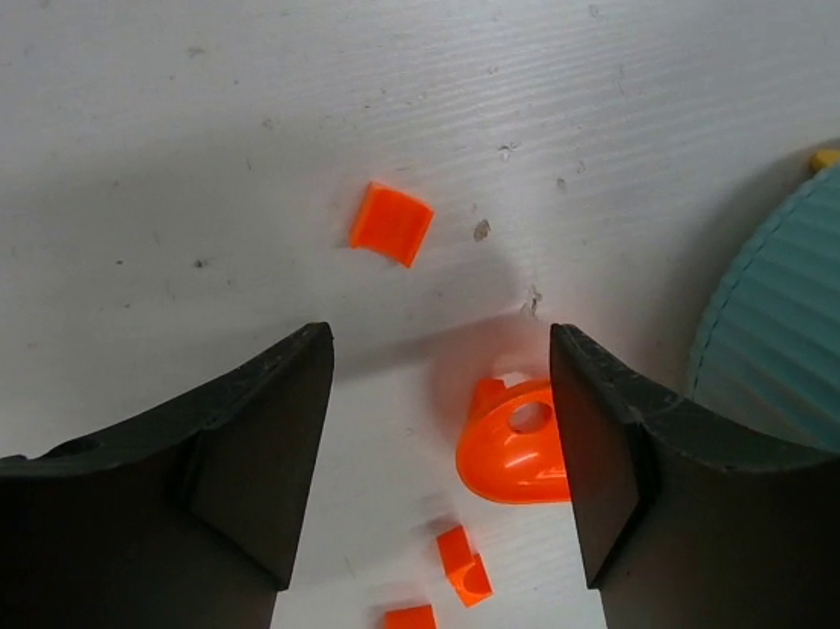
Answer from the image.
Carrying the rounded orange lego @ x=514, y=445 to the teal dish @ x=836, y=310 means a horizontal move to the right in the frame.
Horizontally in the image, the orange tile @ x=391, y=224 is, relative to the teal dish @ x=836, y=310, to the left.
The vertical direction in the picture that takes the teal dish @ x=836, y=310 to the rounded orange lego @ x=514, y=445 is down.
